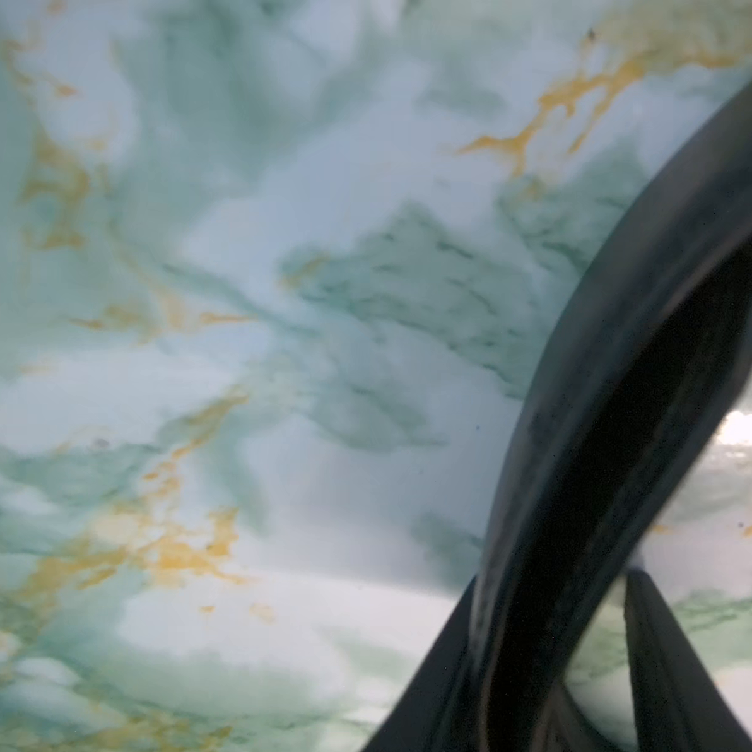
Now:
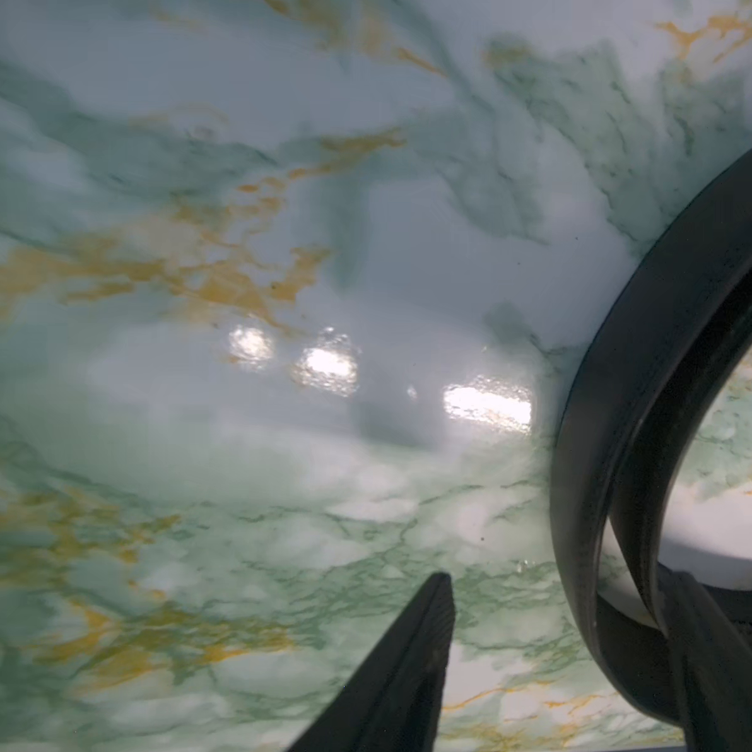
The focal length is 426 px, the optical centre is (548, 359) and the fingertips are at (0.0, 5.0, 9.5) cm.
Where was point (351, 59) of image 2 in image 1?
[168, 341]
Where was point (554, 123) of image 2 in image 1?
[390, 318]
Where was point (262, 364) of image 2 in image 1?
[232, 609]
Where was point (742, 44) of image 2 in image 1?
[609, 105]
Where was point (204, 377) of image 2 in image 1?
[196, 625]
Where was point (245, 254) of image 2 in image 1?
[175, 527]
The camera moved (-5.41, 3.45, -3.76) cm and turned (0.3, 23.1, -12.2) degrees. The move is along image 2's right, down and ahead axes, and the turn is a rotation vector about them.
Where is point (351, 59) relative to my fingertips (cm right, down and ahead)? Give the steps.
Match in image 1: (168, 341)
Lens distortion: small
Without the rotation = (168, 341) rotated by (-0.3, -23.1, 12.2) degrees = (-327, 164)
Disparity in x = -327 − 351 = -678 px
Pixels from centre = -327 − 548 = -875 px
Depth = (focal length × move right − pixels from centre × move ahead) ÷ disparity = (426 × (-5.41) − (-875) × (-3.76)) ÷ (-678) = (-2304.66 − 3290) ÷ (-678) = -5594.66 ÷ (-678) = 8.3 cm
Right of the camera ≈ -3.9 cm
Down from the camera ≈ -5.4 cm
From the fingertips = (right, down, depth) − fingertips = (-3.9, -5.4, 8.3) − (0.0, 5.0, 9.5) = (-3.9, -10.4, -1.2) cm
Between the fingers? no
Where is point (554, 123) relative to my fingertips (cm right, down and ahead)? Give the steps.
Match in image 1: (390, 318)
Lens distortion: small
Without the rotation = (390, 318) rotated by (-0.3, -23.1, 12.2) degrees = (164, 246)
Disparity in x = 164 − 554 = -390 px
Pixels from centre = 164 − 548 = -384 px
Depth = (focal length × move right − pixels from centre × move ahead) ÷ disparity = (426 × (-5.41) − (-384) × (-3.76)) ÷ (-390) = (-2304.66 − 1443.84) ÷ (-390) = -3748.5 ÷ (-390) = 9.6 cm
Right of the camera ≈ 0.1 cm
Down from the camera ≈ -5.0 cm
From the fingertips = (right, down, depth) − fingertips = (0.1, -5.0, 9.6) − (0.0, 5.0, 9.5) = (0.1, -10.0, 0.1) cm
Between the fingers? no
